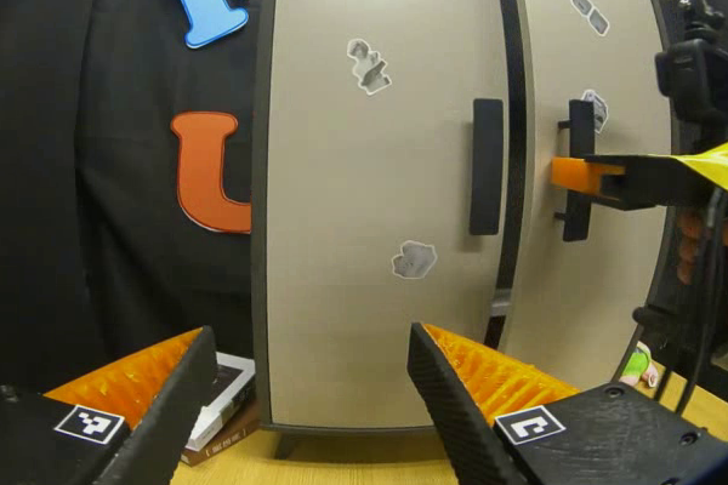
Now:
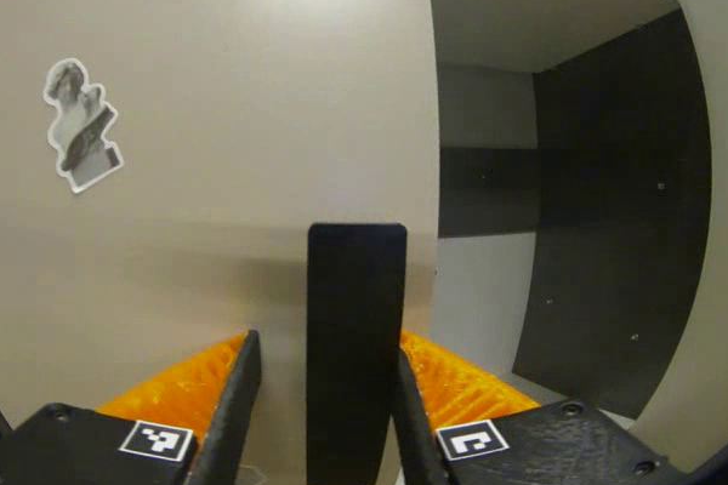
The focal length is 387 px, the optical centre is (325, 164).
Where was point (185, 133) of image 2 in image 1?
[418, 73]
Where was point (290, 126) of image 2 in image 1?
[457, 72]
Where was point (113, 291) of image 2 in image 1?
[385, 136]
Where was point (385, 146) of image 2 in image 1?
[489, 80]
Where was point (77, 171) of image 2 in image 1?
[370, 86]
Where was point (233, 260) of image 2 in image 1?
[438, 120]
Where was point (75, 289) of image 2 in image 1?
[365, 137]
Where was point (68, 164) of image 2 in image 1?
[365, 83]
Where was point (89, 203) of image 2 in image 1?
[376, 99]
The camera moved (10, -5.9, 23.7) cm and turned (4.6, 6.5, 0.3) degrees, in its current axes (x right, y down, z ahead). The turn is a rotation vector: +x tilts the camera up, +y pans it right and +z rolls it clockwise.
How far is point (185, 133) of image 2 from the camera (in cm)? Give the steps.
In image 1: (418, 73)
Lens distortion: too large to triangulate
Depth by eye ≈ 13.6 cm
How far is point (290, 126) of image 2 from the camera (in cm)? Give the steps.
In image 1: (457, 72)
Lens distortion: too large to triangulate
Depth by eye ≈ 13.8 cm
